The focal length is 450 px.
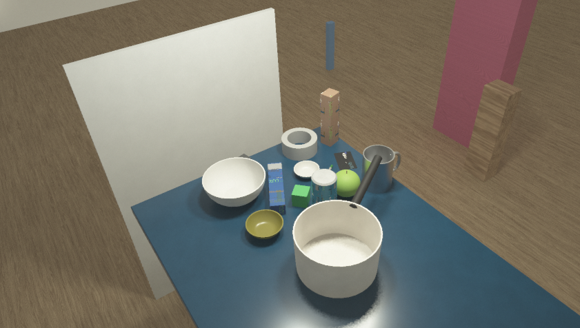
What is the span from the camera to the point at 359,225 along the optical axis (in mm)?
1095

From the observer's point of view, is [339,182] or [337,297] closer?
[337,297]

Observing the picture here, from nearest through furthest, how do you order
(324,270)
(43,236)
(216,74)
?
(324,270) → (216,74) → (43,236)

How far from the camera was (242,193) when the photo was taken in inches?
50.27

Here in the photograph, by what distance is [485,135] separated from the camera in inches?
90.40

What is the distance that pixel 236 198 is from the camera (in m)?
1.167

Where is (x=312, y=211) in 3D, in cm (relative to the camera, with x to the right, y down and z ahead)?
(5.5, 11.6, 107.8)

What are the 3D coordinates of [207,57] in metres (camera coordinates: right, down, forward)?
(-0.276, -0.355, 1.487)

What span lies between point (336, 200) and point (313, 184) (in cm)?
8.6

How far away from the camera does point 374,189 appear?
49.16 inches

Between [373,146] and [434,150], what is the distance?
1.554 metres

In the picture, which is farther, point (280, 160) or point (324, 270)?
point (280, 160)

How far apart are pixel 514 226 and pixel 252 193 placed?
1573mm

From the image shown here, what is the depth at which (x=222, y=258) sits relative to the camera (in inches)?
43.41

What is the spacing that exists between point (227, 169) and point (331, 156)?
0.327m

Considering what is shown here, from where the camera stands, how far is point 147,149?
1.540 m

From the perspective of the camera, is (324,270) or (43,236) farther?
(43,236)

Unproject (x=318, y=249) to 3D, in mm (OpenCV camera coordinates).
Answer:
(70, 211, 1105)

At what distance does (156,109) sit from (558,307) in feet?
4.084

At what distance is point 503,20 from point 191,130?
160.9 cm

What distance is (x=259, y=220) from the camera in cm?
118.3

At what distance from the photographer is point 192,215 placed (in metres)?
1.225

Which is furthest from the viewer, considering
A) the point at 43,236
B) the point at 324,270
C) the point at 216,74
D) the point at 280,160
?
the point at 43,236
